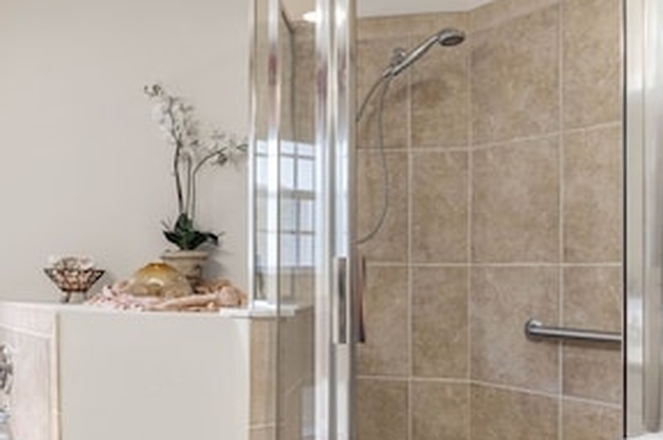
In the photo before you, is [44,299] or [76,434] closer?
[76,434]

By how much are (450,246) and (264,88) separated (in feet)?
2.39

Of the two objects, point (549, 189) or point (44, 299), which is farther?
point (44, 299)

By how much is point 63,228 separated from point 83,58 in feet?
2.37

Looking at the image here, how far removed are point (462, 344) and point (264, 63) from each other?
1043 mm

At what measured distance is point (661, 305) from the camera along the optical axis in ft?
3.50

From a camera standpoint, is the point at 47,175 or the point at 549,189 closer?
the point at 549,189

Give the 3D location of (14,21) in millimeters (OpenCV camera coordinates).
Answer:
(-1369, -851, 2984)

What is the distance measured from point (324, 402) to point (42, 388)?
3.38 ft

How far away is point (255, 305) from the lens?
203cm

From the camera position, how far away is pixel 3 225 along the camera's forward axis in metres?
2.92

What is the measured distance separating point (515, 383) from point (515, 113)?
0.78 meters

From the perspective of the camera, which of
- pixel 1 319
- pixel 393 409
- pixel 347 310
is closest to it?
pixel 347 310

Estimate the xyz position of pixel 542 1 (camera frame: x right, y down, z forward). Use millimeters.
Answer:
(564, -589, 2057)

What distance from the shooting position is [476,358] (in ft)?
7.03

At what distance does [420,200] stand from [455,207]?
0.12m

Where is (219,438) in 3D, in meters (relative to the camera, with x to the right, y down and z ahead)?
(-0.32, 0.63, 1.94)

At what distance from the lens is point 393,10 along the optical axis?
1955 millimetres

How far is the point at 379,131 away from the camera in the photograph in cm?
190

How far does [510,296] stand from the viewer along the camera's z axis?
6.96 feet

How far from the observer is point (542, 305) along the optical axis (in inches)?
82.5

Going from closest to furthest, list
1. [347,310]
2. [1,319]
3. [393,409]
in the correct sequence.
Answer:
[347,310], [393,409], [1,319]

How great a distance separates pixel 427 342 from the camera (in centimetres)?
210
